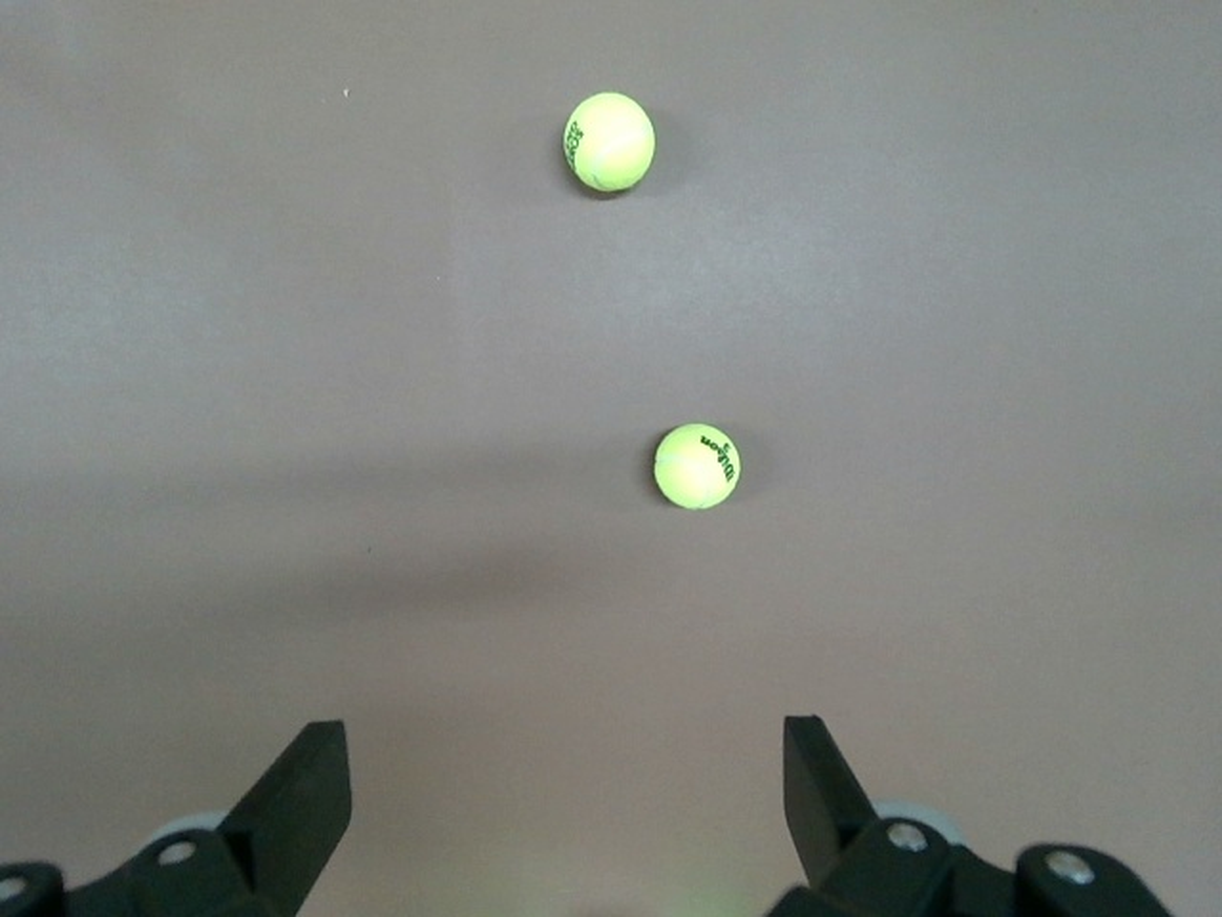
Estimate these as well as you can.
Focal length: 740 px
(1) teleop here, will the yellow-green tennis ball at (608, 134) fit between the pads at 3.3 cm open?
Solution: No
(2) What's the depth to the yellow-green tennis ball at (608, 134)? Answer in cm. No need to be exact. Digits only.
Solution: 53
